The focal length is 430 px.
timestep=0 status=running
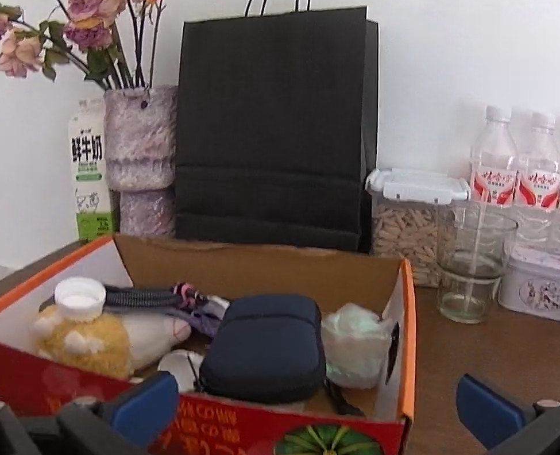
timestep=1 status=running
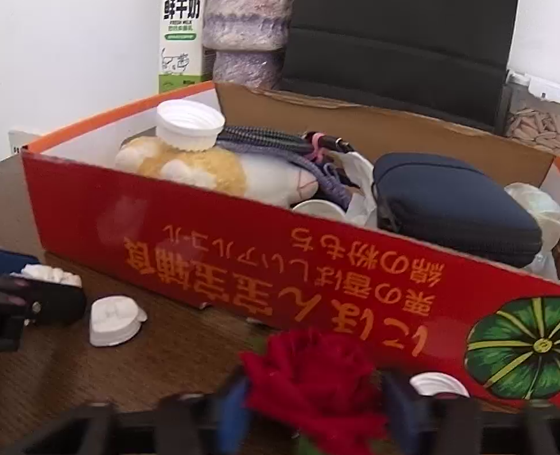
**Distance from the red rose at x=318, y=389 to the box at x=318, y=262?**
Straight line: 55 mm.

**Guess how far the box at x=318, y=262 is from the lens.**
Approximately 166 mm.

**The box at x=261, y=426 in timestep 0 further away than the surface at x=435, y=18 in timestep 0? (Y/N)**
N

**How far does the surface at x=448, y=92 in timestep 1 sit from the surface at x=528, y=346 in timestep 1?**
I'd say 336 mm.

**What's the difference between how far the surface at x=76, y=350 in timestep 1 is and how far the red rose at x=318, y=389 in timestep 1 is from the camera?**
About 59 mm further away.

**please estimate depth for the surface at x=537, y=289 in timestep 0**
That's 411 mm.

